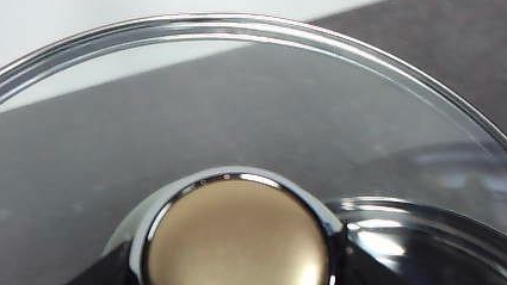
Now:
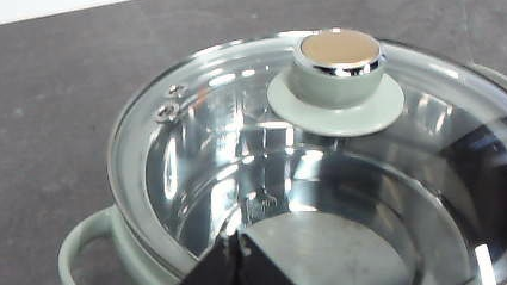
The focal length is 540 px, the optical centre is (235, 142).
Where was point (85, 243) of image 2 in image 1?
out of view
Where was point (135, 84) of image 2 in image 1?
hidden
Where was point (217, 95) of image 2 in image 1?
hidden
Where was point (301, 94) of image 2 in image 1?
out of view
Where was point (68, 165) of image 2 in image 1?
hidden
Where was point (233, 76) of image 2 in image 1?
hidden
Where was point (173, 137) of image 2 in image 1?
out of view
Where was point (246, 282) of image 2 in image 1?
on the gripper
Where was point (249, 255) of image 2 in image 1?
on the gripper
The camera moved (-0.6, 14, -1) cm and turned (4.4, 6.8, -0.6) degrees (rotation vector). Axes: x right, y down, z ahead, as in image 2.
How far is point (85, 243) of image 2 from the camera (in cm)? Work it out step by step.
Match in image 1: out of view, so can't triangulate
Depth ~ 27.9 cm
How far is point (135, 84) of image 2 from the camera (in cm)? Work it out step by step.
Match in image 1: hidden, so can't triangulate
Depth ~ 60.7 cm
